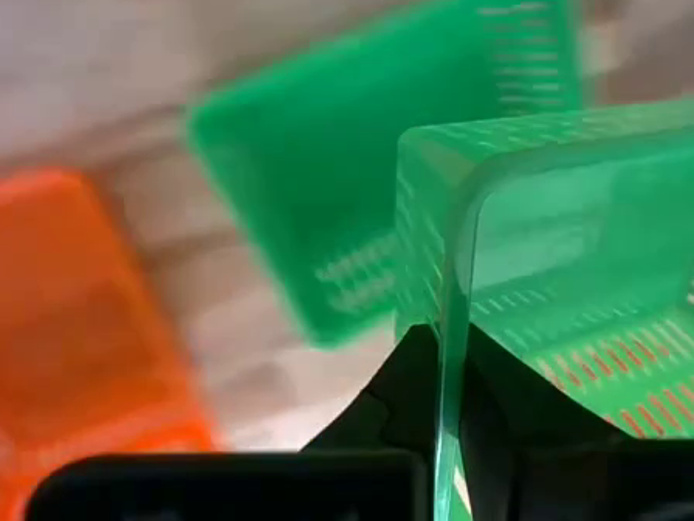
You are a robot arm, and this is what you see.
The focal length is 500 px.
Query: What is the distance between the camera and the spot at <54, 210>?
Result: 0.221 meters.
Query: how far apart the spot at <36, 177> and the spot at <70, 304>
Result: 0.059 meters.
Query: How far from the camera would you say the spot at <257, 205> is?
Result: 0.239 meters.
